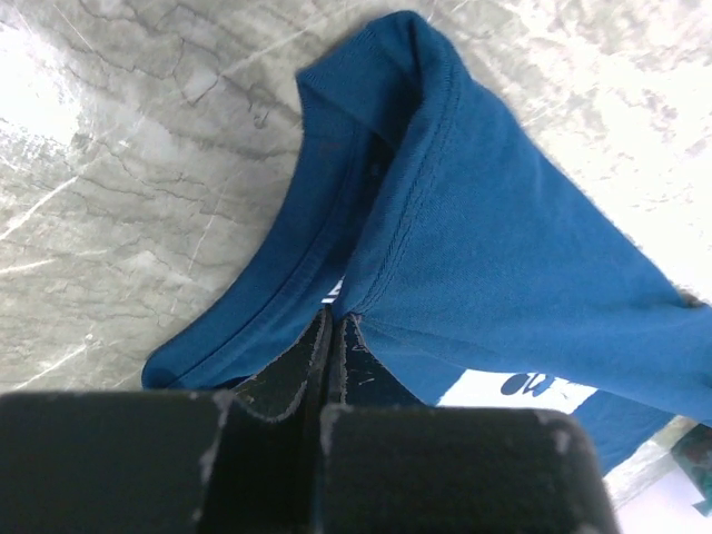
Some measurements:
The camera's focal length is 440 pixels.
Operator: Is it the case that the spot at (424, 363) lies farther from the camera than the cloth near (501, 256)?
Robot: yes
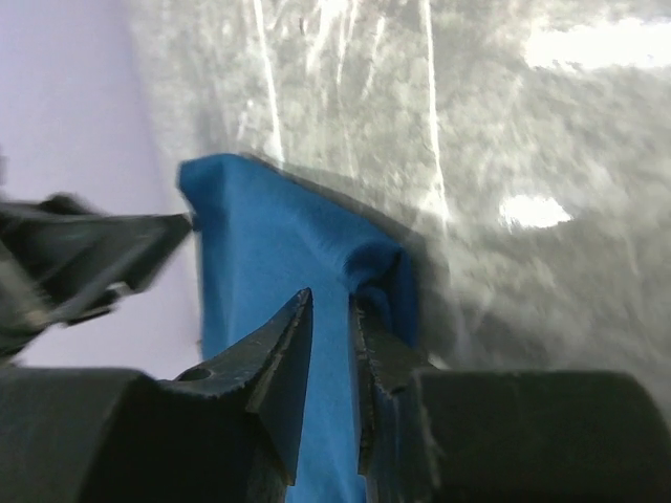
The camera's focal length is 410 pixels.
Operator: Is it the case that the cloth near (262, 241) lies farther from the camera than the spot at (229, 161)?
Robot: no
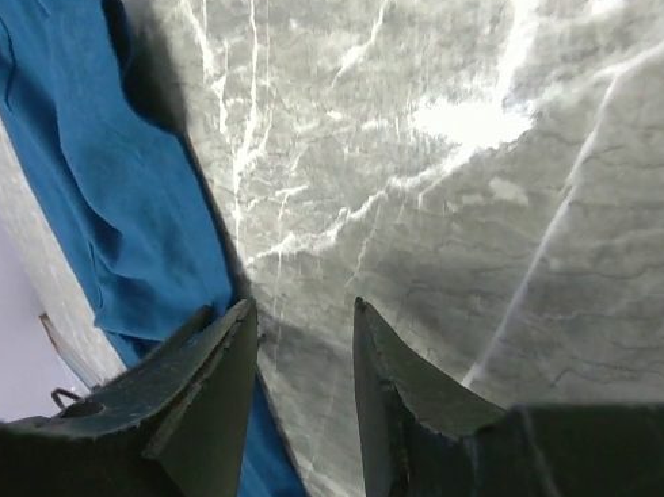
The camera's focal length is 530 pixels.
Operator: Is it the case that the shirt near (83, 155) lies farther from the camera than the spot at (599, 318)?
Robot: yes
